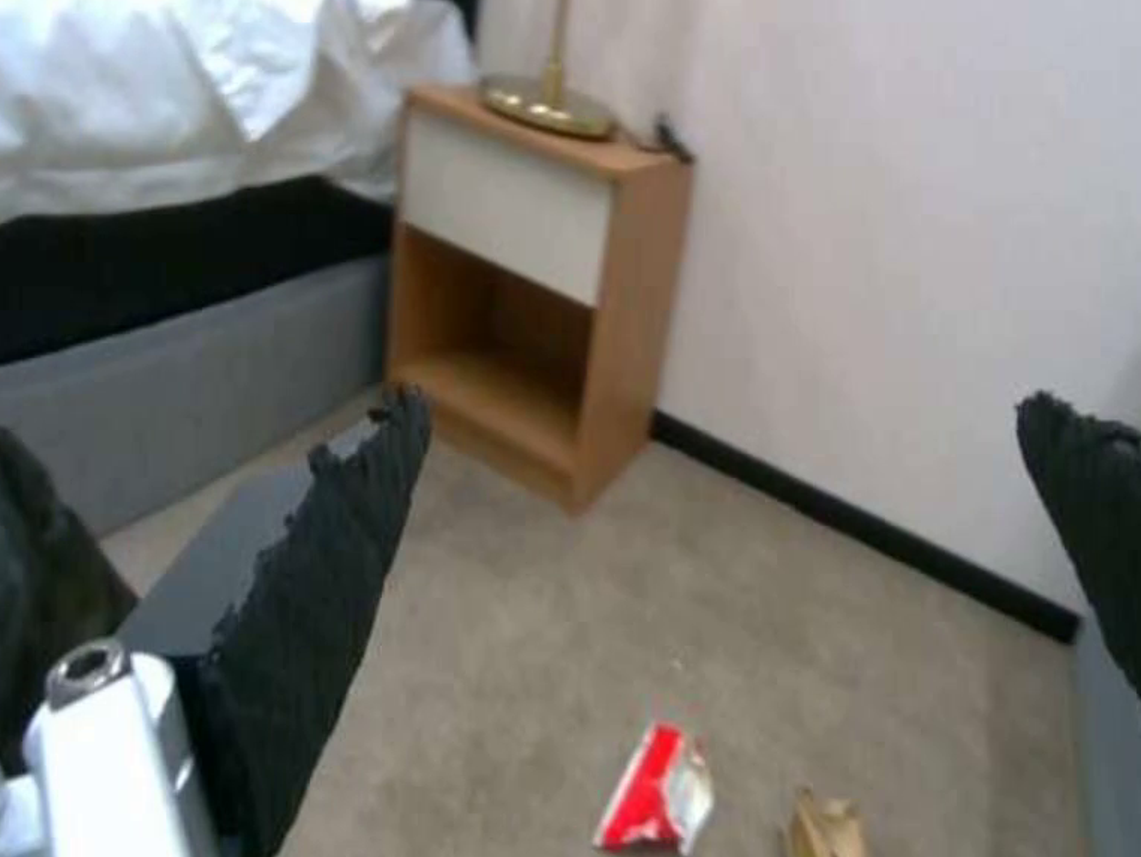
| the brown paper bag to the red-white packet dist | 0.19 metres |
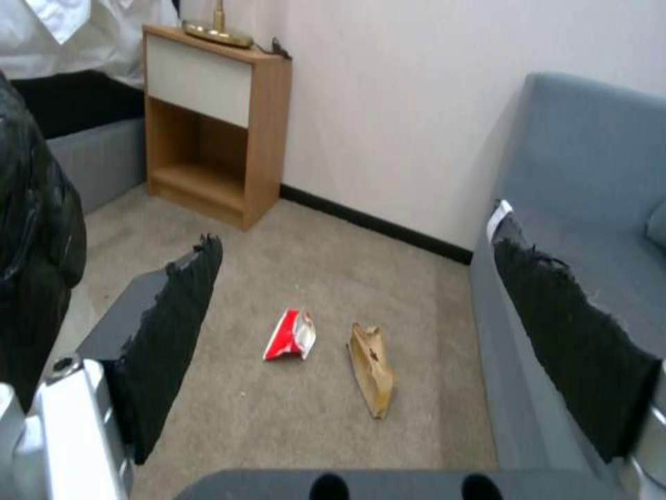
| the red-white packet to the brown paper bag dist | 0.21 metres |
